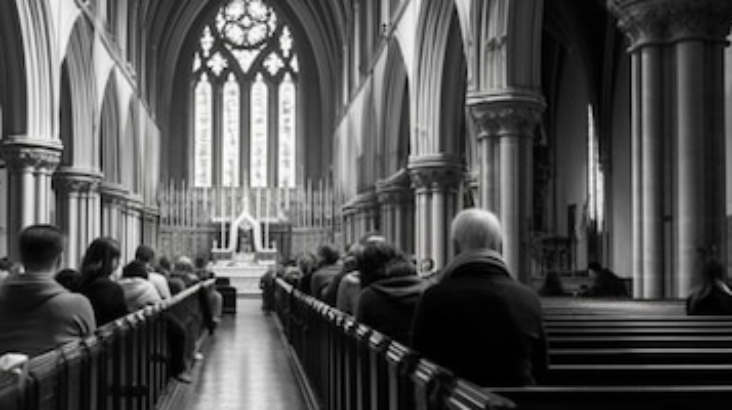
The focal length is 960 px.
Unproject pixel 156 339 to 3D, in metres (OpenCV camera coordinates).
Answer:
(-1.75, 1.13, 7.88)

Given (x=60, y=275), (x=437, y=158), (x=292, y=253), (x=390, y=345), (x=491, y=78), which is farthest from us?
(x=292, y=253)

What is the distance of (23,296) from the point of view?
163 inches

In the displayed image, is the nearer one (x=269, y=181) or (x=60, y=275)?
(x=60, y=275)

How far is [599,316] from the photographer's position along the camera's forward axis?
22.7ft

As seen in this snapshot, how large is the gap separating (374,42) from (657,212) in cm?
1799

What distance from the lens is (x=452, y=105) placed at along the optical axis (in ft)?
62.2

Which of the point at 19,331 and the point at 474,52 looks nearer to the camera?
the point at 19,331

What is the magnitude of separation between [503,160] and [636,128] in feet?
15.1

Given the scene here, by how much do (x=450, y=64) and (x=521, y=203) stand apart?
227 inches

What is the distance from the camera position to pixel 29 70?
614 inches

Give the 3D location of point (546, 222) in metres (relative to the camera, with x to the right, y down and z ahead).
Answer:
(4.62, 0.46, 25.38)

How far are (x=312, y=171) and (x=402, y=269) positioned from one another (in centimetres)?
3180

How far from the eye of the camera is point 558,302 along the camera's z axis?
35.7ft

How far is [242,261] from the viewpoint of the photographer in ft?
94.3

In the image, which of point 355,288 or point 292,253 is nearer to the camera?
point 355,288

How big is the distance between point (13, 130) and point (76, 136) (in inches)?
203

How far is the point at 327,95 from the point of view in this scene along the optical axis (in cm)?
3712

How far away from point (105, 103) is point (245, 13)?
14027 millimetres

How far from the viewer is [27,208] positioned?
15987 millimetres

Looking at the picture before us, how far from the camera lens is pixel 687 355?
4234mm

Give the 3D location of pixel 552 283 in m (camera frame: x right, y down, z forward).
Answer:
(2.47, 1.06, 13.11)

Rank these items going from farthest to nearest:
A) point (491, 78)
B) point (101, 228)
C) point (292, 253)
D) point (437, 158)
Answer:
point (292, 253) > point (101, 228) > point (437, 158) > point (491, 78)
